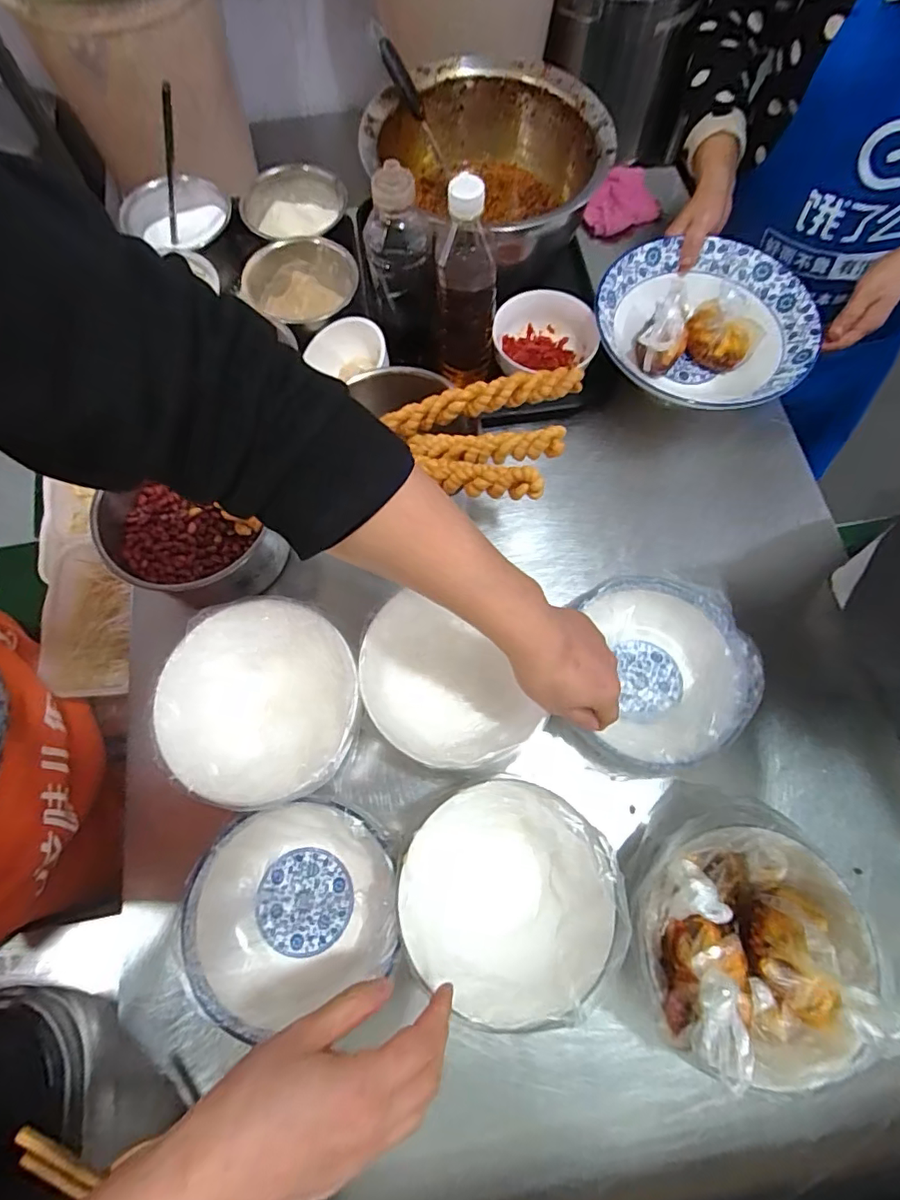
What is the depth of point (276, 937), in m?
0.427
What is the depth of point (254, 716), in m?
0.453
